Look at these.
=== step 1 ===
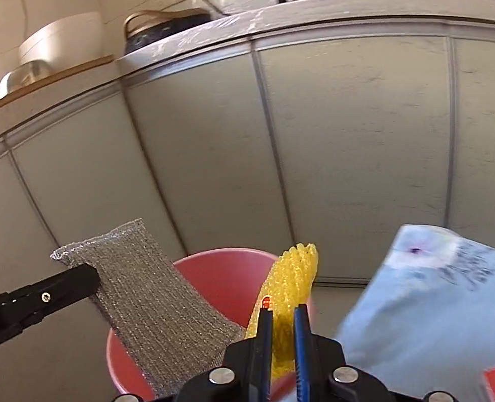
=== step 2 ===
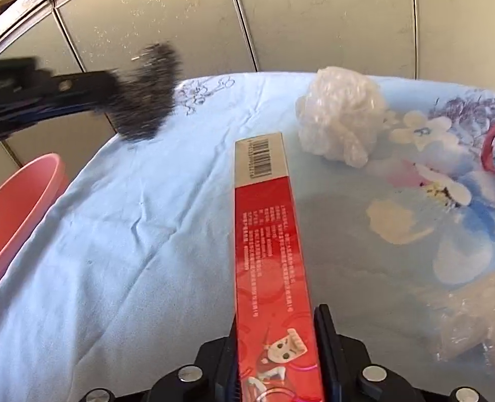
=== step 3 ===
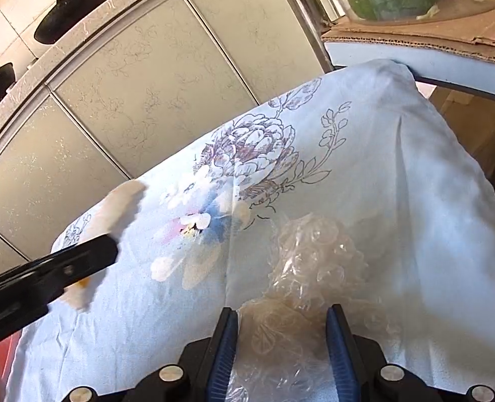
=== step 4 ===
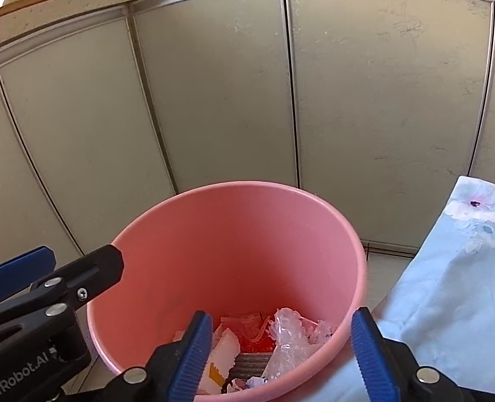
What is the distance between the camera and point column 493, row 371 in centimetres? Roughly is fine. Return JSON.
{"estimate_cm": 13}
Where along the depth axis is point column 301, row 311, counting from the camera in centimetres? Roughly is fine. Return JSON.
{"estimate_cm": 36}
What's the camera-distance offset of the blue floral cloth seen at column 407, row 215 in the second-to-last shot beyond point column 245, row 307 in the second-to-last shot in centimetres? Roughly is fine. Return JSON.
{"estimate_cm": 2}
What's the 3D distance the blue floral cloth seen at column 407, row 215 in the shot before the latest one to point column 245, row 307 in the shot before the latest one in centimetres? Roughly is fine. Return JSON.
{"estimate_cm": 9}
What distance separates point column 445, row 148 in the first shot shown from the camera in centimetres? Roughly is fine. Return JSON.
{"estimate_cm": 55}
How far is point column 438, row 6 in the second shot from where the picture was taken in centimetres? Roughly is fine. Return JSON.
{"estimate_cm": 53}
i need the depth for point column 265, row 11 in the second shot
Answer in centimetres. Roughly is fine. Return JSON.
{"estimate_cm": 59}
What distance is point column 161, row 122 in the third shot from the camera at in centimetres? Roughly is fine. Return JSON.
{"estimate_cm": 77}
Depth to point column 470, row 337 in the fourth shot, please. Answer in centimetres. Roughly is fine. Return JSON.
{"estimate_cm": 15}
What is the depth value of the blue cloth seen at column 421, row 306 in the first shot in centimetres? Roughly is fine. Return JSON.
{"estimate_cm": 24}
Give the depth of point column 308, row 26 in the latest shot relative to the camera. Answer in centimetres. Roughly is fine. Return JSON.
{"estimate_cm": 53}
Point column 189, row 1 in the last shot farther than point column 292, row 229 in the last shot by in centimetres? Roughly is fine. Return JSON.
{"estimate_cm": 26}
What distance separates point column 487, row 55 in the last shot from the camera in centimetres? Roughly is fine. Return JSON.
{"estimate_cm": 40}
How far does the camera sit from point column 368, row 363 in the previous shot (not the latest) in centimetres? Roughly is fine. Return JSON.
{"estimate_cm": 8}
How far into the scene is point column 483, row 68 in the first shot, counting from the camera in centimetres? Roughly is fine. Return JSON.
{"estimate_cm": 43}
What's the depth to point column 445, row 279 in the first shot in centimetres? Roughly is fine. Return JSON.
{"estimate_cm": 25}
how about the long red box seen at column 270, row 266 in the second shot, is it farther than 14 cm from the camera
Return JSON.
{"estimate": false}
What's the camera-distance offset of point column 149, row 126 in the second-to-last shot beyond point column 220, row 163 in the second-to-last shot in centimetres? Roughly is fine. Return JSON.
{"estimate_cm": 46}
